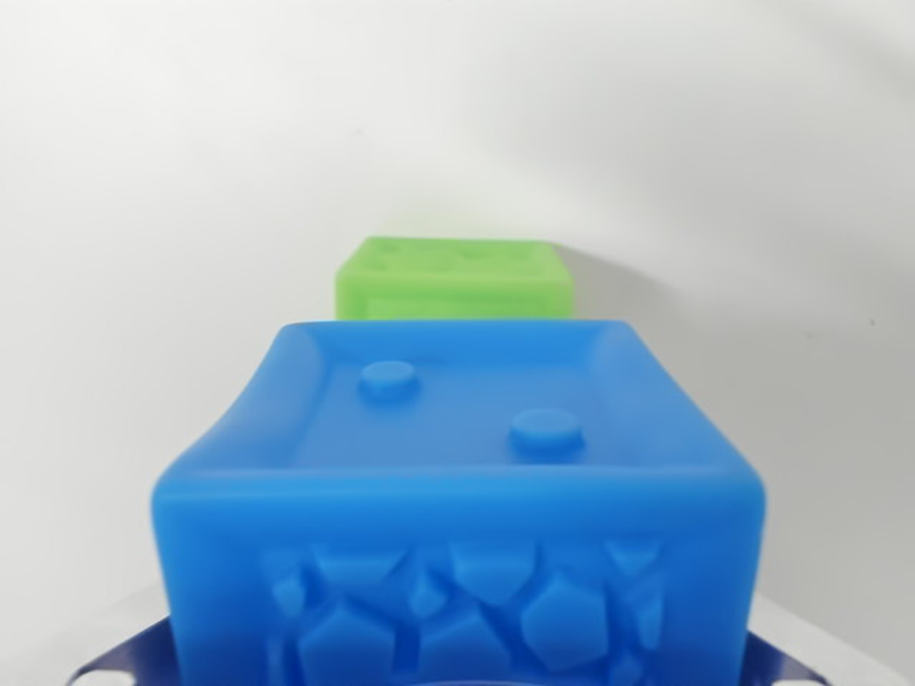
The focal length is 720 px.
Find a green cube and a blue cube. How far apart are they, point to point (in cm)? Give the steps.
Green cube: at (395, 277), depth ≈ 16.2 cm
Blue cube: at (423, 500), depth ≈ 6.7 cm
Offset in the image plane ≈ 3.2 cm
Depth offset = 16.2 − 6.7 = 9.5 cm
Straight-line distance = √(offset in the image plane² + depth offset²) = √(3.2² + 9.5²) = 10.0 cm
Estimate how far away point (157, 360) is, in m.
0.219
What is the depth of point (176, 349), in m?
0.218
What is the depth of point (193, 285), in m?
0.212
